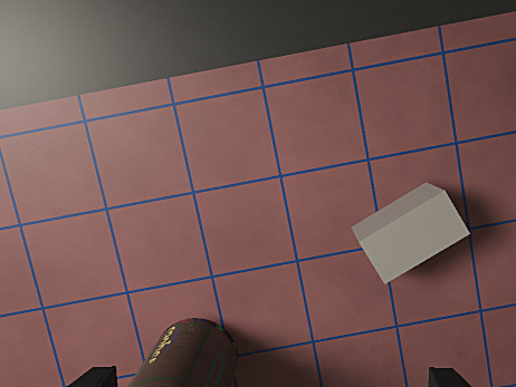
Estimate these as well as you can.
Question: Check whether the block sits less than 70mm away from the jaw tips. (Y/N)
Answer: N

Question: Is the target, pixel <271, 41>, left or right of where the fingers are?
Answer: With respect to the fingers, pixel <271, 41> is located on the left.

Question: Ignoring left-right and up-down, how far ahead of the fingers along the approach axis is pixel <271, 41> (mm)?
Answer: The remaining forward travel before the fingers are even with pixel <271, 41> is 173mm.

